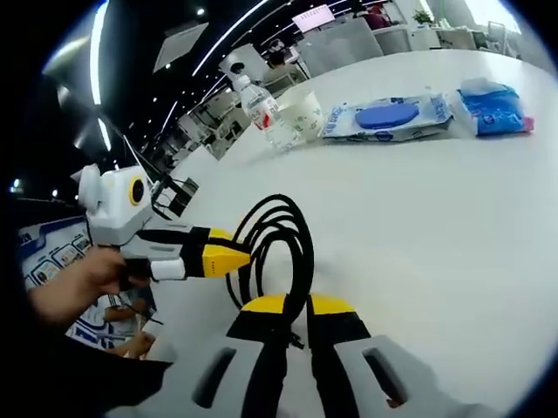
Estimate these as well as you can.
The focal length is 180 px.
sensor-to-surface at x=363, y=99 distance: 34.8 centimetres.
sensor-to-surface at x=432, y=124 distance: 16.8 centimetres.
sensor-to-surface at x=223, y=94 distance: 413.3 centimetres.
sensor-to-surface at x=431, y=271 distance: 11.3 centimetres.
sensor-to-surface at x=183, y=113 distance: 437.6 centimetres.
